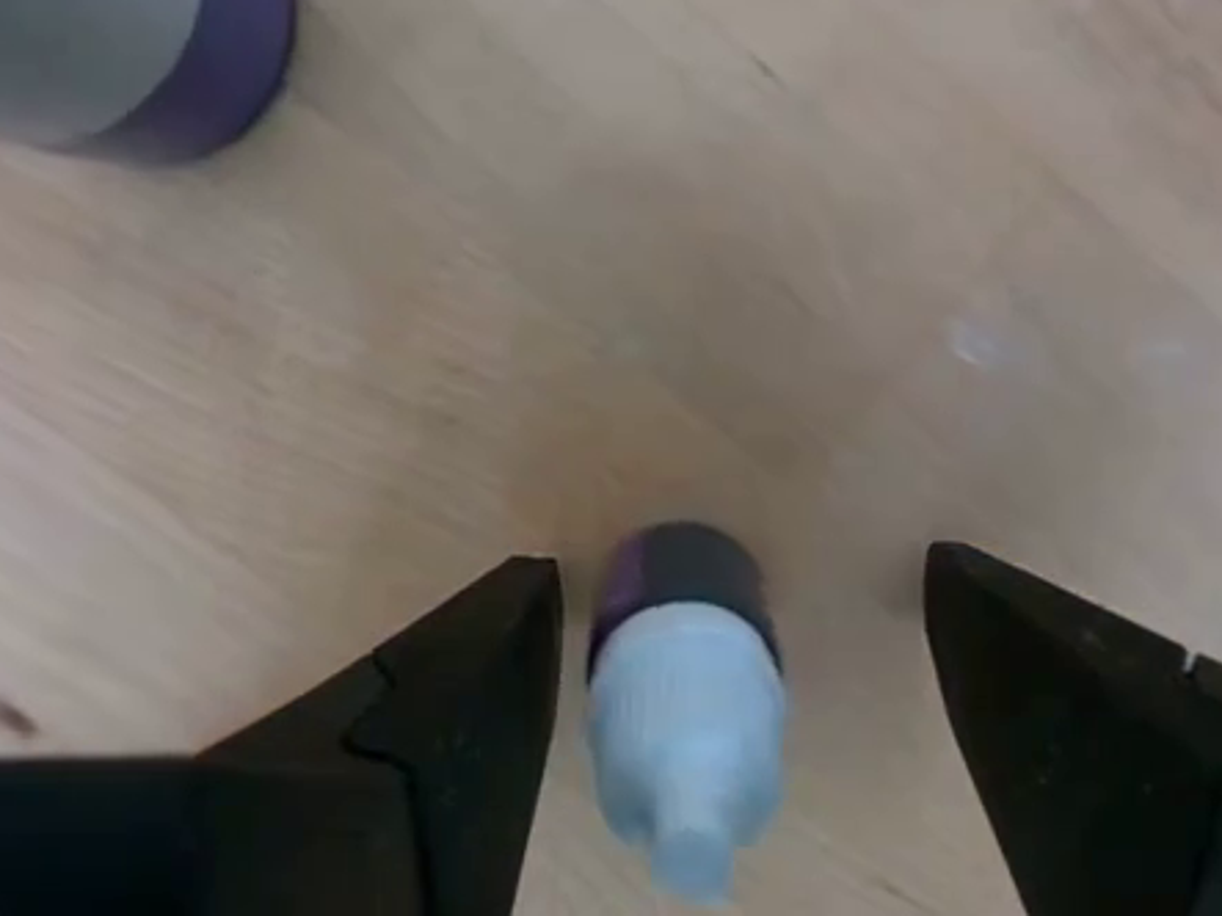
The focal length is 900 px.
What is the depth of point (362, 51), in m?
0.101
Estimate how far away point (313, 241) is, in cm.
10.4
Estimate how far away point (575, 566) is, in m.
0.112
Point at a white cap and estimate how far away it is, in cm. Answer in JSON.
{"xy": [685, 685], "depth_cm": 7.7}
